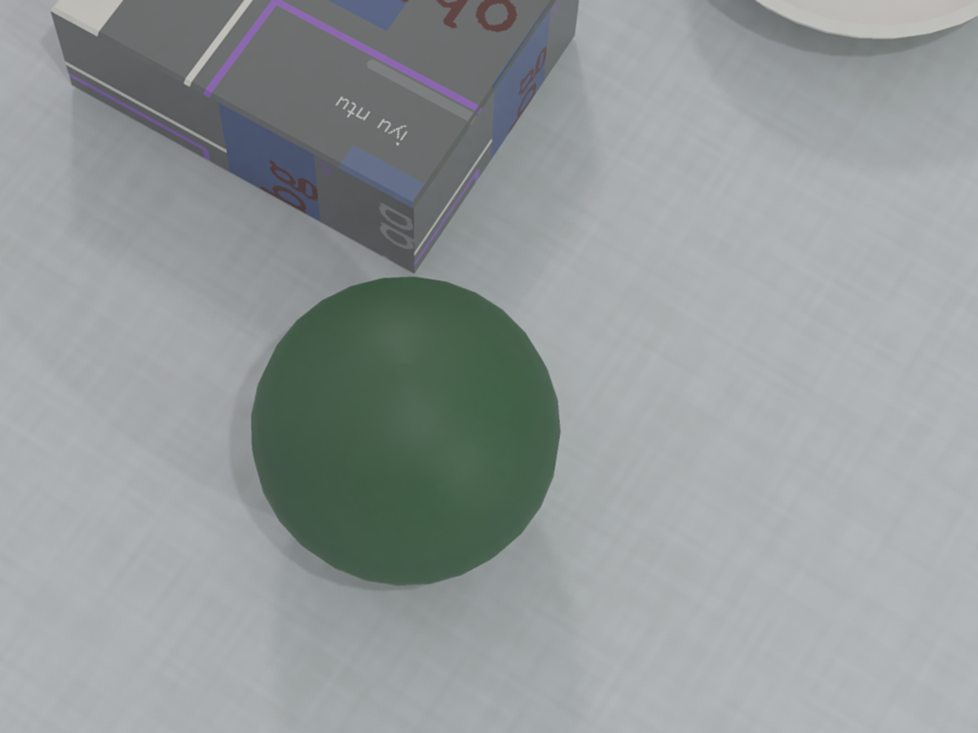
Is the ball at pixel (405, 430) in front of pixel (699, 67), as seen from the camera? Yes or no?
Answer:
yes
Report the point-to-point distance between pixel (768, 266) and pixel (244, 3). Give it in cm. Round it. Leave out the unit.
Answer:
12
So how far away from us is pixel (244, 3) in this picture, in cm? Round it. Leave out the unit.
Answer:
44
